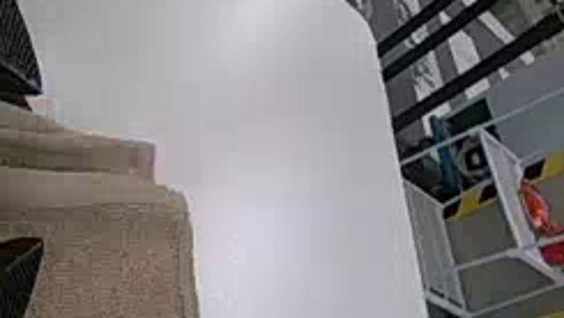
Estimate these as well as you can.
Which one is less deep in the scene, pixel (x=558, y=314) or pixel (x=210, y=243)?
Of pixel (x=558, y=314) and pixel (x=210, y=243), the lower depth value goes to pixel (x=210, y=243).

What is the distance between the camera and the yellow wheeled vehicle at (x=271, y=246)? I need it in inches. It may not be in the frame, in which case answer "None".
None

